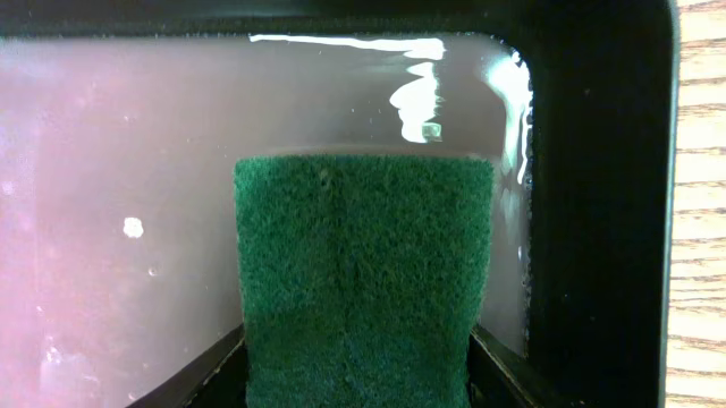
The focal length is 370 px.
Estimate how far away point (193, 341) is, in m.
0.11
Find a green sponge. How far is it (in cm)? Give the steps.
Location: (364, 226)
Edges: (241, 281), (484, 281)
Apparent size = 484 - 241 = 243 px
Real size ~ 5.3 cm
Depth = focal length * real size / apparent size = 370 * 5.3 / 243 = 8.1 cm
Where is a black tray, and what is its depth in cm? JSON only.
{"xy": [596, 45], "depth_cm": 7.7}
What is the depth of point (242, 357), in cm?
7.7
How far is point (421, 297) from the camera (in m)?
0.08
